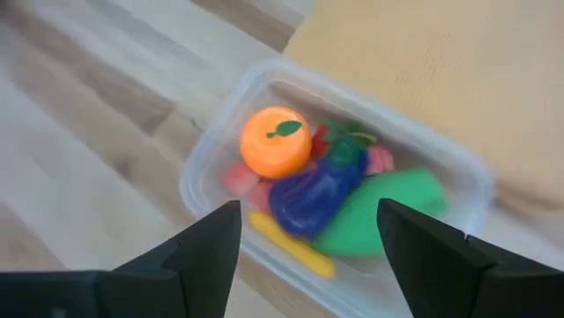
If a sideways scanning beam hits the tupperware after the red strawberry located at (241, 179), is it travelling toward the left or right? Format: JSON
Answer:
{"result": "right"}
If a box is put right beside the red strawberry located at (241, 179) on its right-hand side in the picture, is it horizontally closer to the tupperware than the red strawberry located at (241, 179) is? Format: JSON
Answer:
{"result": "yes"}
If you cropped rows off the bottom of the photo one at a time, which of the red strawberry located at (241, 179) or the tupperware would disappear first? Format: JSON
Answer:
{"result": "the tupperware"}
